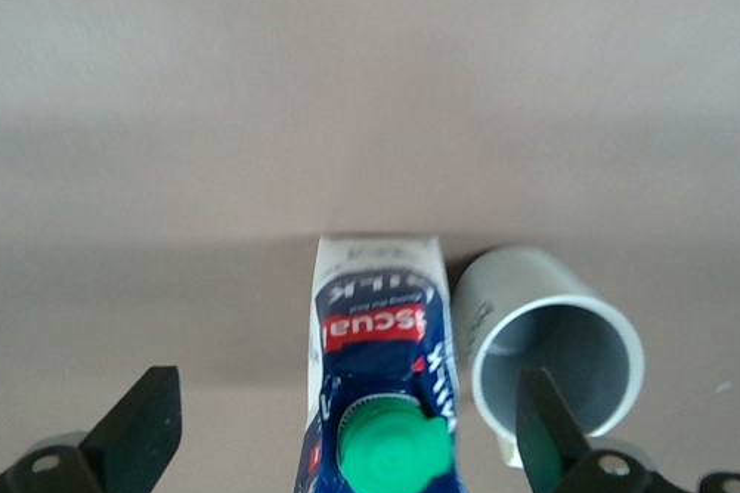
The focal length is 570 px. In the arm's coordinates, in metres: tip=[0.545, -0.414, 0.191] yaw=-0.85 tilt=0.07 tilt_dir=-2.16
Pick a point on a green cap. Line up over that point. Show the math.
Green cap: pixel (395, 449)
Where the gripper would land: (352, 358)
Gap right in the picture ≈ 0.014 m
Gap up in the picture ≈ -0.018 m
Picture right, in the arm's axes = (cos(yaw), sin(yaw)) = (cos(-0.85), sin(-0.85)) = (0.660, -0.751)
Picture up, in the arm's axes = (-sin(yaw), cos(yaw)) = (0.751, 0.660)
Move = gap right · picture right + gap up · picture up = 0.014 · (0.660, -0.751) + (-0.018) · (0.751, 0.660) = (-0.004, -0.022) m
New position = tip + move = (0.545, -0.414) + (-0.004, -0.022) = (0.541, -0.436) m
Distance to move = √((-0.004)² + (-0.022)²) = 0.022 m
Lined up before moving (within 0.02 m)? 0.022 ≥ 0.02, so no
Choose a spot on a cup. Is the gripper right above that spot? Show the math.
Cup: pixel (554, 321)
Where the gripper would land: (352, 358)
Gap right in the picture ≈ 0.117 m
Gap up in the picture ≈ -0.051 m (as if seen from straight overhead; perspective puts the point's pixel above the landing spot)
Picture right, in the arm's axes = (cos(yaw), sin(yaw)) = (cos(-0.85), sin(-0.85)) = (0.660, -0.751)
Picture up, in the arm's axes = (-sin(yaw), cos(yaw)) = (0.751, 0.660)
Move = gap right · picture right + gap up · picture up = 0.117 · (0.660, -0.751) + (-0.051) · (0.751, 0.660) = (0.039, -0.122) m
New position = tip + move = (0.545, -0.414) + (0.039, -0.122) = (0.584, -0.536) m
Distance to move = √(0.039² + (-0.122)²) = 0.128 m
Lined up (within 0.02 m)? 0.128 ≥ 0.02, so no
